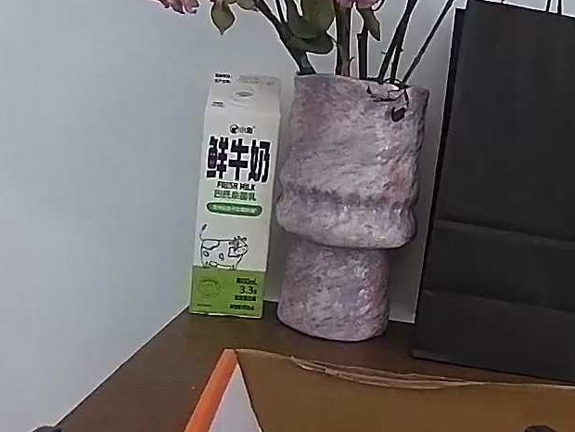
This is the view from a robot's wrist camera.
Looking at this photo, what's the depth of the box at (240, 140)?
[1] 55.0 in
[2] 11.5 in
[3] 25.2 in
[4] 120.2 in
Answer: [3]
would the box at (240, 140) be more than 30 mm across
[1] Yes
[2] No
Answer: [1]
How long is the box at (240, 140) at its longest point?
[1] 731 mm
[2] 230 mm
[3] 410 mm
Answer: [2]
